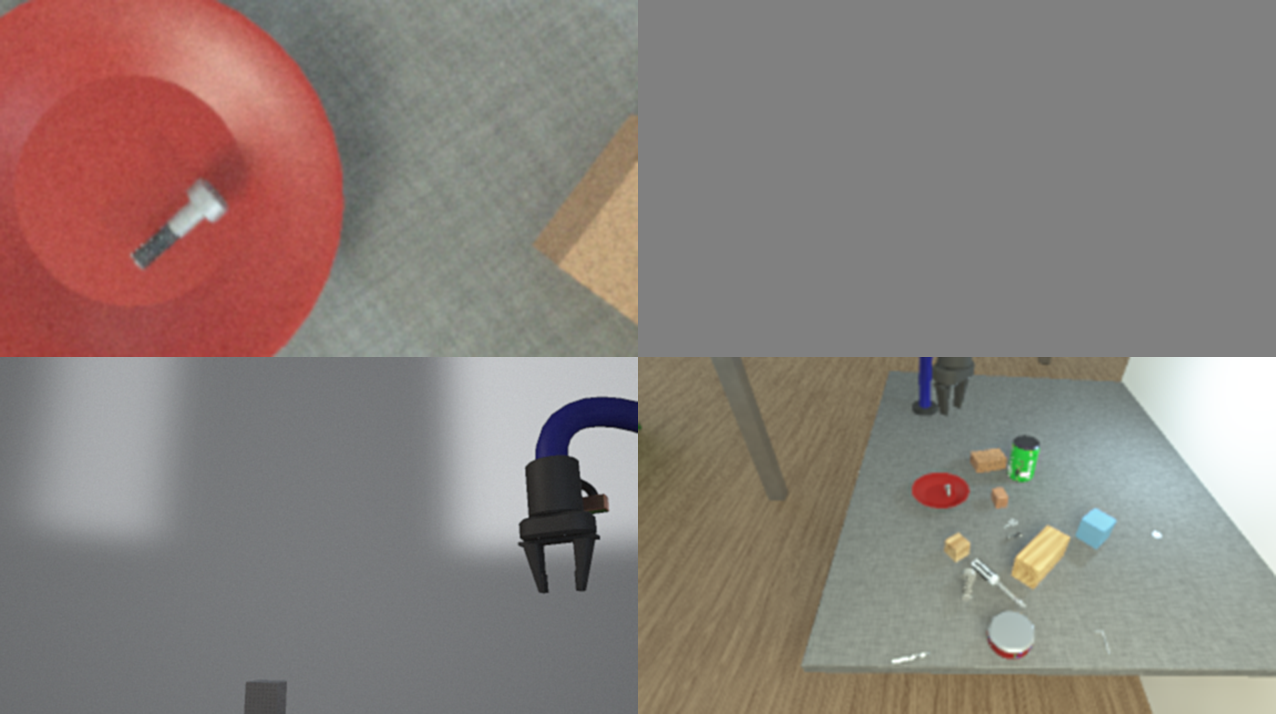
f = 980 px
Depth reading at the spot at pixel x=243, y=296?
=> Estimated at 14.0in.
The plate located at x=104, y=173 is how far from the spot at pixel x=361, y=26?
=> Roughly 4.2in in a straight line.
Next, the distance between the bolt located at x=183, y=222 and the spot at pixel x=82, y=139.
=> Roughly 1.9in in a straight line.
Checking: how far is the bolt located at x=183, y=222 from my camera right now?
=> I'd say 13.6in.
How far away from the viewer does the plate located at x=104, y=173 sit?
=> Close to 13.9in.
Give me the depth of the spot at pixel x=343, y=33.
=> About 13.9in.
